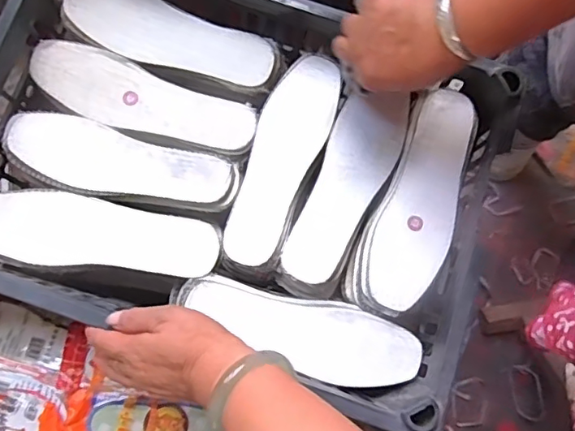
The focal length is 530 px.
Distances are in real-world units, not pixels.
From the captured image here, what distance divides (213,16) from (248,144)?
0.148 metres

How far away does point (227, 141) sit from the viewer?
1.774 feet

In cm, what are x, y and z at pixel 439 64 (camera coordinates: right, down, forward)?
(11.6, -11.6, 40.7)

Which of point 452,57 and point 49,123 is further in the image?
point 49,123

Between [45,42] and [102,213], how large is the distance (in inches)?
7.33

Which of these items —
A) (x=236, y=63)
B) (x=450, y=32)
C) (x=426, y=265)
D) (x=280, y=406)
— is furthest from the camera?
(x=236, y=63)

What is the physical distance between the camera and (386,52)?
421 millimetres

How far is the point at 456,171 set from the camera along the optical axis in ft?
1.678

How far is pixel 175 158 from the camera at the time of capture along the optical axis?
533 millimetres

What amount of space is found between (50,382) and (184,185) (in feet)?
1.068

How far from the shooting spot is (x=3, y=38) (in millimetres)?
501

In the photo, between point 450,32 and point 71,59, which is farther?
point 71,59

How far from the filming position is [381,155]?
1.752ft

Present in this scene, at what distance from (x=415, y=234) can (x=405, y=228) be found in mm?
11

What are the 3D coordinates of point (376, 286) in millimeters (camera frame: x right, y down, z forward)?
(82, 66, 492)

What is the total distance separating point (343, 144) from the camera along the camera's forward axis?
54.0 cm

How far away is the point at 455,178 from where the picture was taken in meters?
0.510

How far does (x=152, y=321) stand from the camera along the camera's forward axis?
0.402 m

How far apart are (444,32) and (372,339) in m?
0.275

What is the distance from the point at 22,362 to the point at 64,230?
250 millimetres

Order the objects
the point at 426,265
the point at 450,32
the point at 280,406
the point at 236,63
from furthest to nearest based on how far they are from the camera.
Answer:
the point at 236,63 → the point at 426,265 → the point at 450,32 → the point at 280,406

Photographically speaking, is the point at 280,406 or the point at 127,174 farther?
the point at 127,174

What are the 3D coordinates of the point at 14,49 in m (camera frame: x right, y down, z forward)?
(-0.267, -0.162, 0.513)
